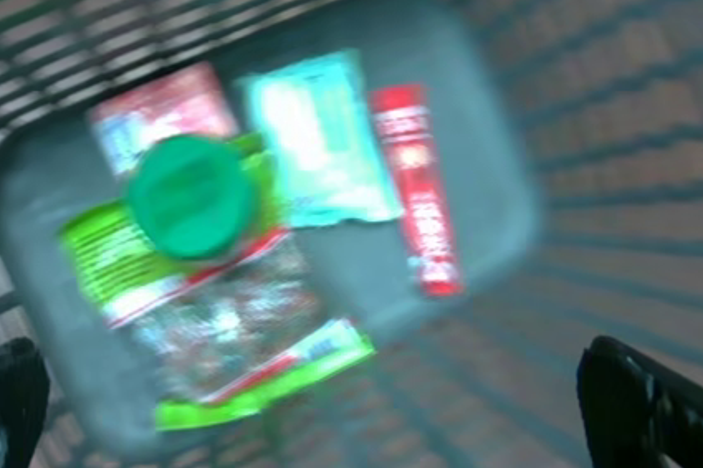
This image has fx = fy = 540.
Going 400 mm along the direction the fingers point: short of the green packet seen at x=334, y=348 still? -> no
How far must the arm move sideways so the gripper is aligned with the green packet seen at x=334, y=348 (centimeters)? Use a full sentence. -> With respect to the gripper tips, the lateral displacement of the green packet seen at x=334, y=348 is 1.3 cm right.
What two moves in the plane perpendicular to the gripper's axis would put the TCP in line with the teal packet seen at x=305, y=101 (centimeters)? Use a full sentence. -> Aligning the claw with the teal packet seen at x=305, y=101 in the gripper's frame takes 0.7 cm left and 4.0 cm down.
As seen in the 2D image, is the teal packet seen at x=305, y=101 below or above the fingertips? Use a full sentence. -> The teal packet seen at x=305, y=101 appears above the fingertips in the 2D image.
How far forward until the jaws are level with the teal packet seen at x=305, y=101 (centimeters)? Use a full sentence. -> The along-axis distance from the fingertips to the teal packet seen at x=305, y=101 works out to 27.5 cm.
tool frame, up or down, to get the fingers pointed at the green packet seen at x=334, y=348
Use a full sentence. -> In the tool frame, the vertical direction toward the green packet seen at x=334, y=348 is down.
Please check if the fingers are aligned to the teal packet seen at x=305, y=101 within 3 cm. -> no
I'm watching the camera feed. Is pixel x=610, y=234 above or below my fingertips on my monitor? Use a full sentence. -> Pixel x=610, y=234 appears above the fingertips in the picture.
